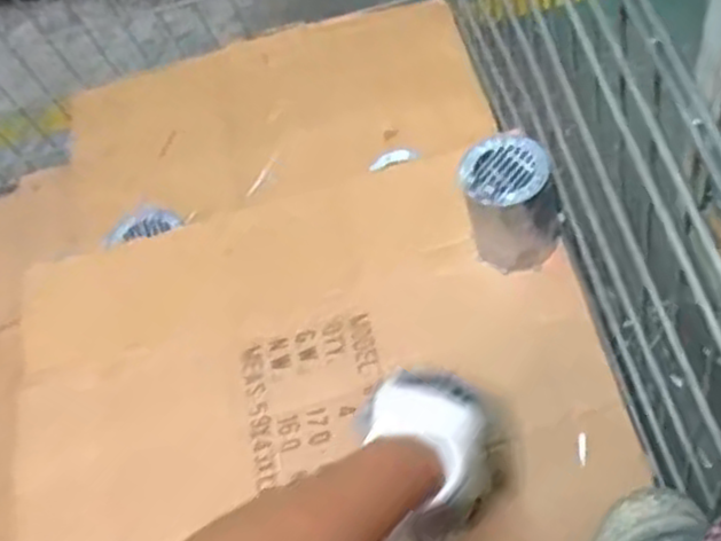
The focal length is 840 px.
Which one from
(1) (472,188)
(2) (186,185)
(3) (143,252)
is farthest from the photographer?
(2) (186,185)

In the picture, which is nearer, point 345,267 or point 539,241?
point 539,241

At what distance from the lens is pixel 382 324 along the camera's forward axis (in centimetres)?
87.4

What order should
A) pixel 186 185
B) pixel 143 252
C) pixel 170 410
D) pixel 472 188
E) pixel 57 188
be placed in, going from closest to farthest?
pixel 472 188
pixel 170 410
pixel 143 252
pixel 186 185
pixel 57 188

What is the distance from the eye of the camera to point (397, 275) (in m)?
0.90

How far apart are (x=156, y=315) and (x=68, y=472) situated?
0.17 meters

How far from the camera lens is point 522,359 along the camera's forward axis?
811mm

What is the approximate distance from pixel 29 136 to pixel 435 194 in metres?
0.91

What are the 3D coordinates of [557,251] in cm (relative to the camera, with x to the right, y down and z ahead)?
(20.7, -2.0, 86.0)

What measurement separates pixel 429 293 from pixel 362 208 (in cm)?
13.6

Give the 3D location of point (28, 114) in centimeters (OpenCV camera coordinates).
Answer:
(-54.2, -26.8, 159.2)

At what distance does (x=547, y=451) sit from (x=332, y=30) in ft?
2.43

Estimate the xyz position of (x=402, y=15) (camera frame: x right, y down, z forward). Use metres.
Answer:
(0.067, -0.375, 1.246)

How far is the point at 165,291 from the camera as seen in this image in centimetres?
94.2

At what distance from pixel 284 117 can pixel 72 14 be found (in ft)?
2.25

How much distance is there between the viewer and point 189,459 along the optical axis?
846 millimetres

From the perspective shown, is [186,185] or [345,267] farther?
[186,185]

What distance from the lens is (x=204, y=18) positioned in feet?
5.19

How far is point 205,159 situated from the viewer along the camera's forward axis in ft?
4.07

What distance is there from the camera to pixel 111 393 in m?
0.89

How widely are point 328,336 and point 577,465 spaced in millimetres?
285

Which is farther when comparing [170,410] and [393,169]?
[393,169]

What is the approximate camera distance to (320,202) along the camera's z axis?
3.190 feet
